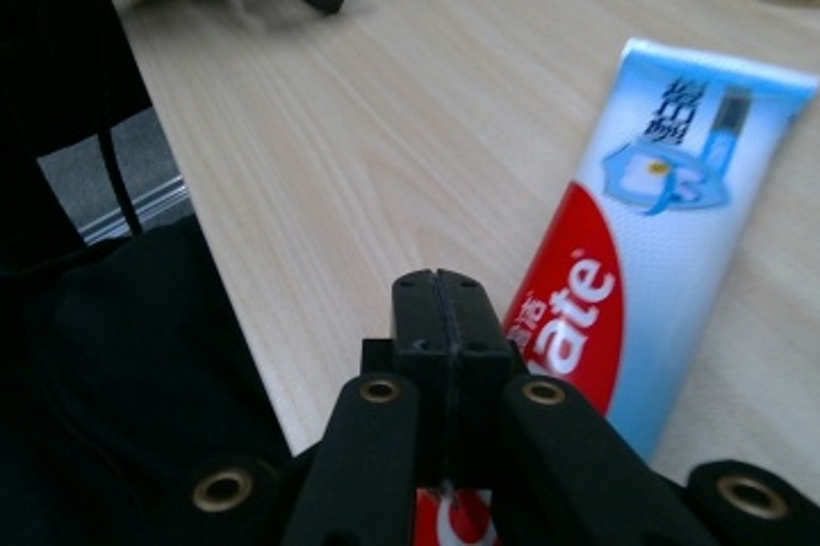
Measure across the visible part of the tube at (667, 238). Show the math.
True span ≈ 4.3 cm
Edges: (567, 193), (727, 265)
Apparent span = √((727 - 567)² + (265 - 193)²) = 175 px
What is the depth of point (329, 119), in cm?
20.9
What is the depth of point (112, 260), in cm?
27.8
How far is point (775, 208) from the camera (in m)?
0.144
